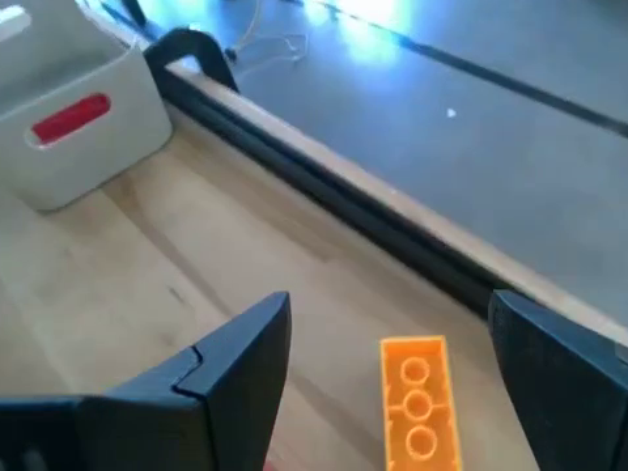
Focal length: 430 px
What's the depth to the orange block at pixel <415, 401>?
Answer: ~194 mm.
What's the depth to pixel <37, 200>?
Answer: ~325 mm.
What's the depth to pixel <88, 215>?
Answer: ~329 mm.
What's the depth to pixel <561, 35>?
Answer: ~1318 mm.
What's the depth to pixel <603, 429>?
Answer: ~60 mm.
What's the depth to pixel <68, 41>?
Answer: ~455 mm.
